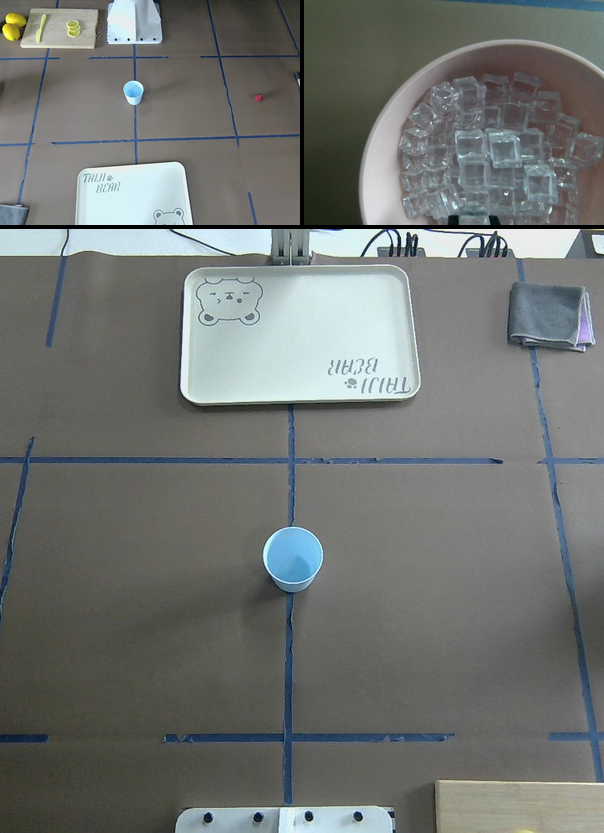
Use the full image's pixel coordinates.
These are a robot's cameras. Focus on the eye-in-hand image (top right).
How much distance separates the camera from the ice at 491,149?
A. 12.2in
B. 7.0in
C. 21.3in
B

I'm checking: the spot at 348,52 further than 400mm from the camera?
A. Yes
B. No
B

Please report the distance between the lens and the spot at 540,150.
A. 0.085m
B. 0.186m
B

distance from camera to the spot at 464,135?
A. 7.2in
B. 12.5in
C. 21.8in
A

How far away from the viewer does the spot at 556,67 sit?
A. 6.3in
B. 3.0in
A

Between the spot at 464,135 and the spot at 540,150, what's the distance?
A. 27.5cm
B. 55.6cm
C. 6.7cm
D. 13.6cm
C

